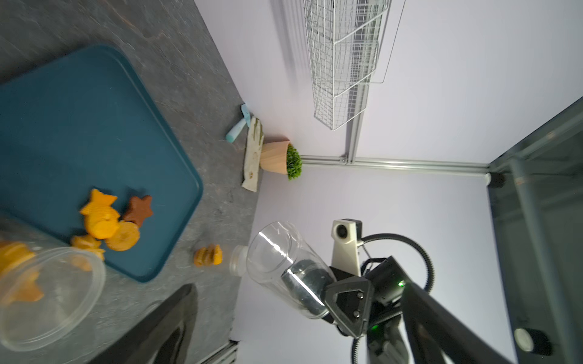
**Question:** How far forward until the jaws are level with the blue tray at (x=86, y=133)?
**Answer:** 196 millimetres.

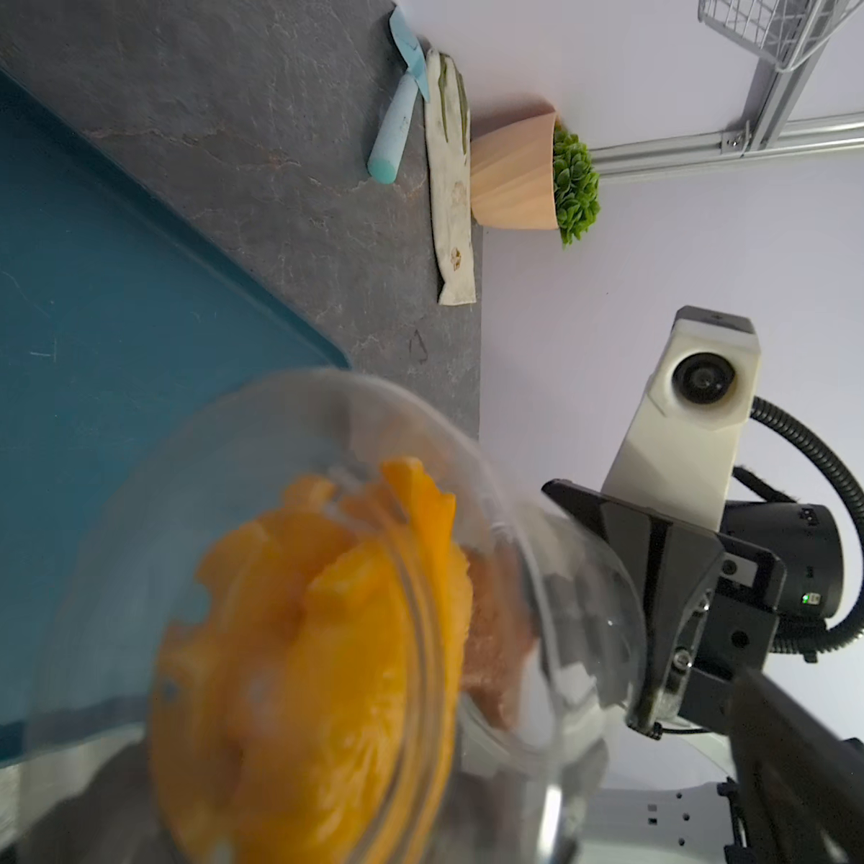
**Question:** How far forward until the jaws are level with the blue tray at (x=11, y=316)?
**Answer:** 114 millimetres.

